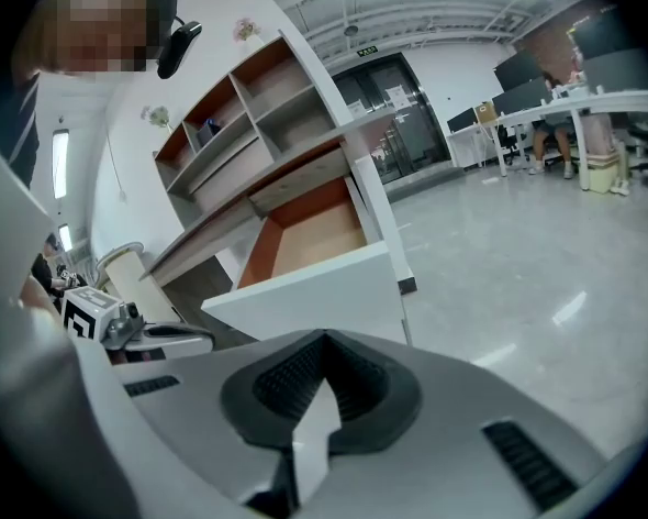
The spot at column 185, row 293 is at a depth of 0.65 m.
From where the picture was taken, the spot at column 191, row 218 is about 0.67 m away.
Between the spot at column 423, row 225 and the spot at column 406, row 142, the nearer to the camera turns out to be the spot at column 423, row 225.
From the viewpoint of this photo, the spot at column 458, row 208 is 1.26 m away.
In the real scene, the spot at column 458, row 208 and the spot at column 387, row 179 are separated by 1.43 m, point to point.
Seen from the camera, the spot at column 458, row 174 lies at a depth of 1.83 m.
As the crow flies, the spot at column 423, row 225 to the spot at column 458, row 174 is 1.51 m.
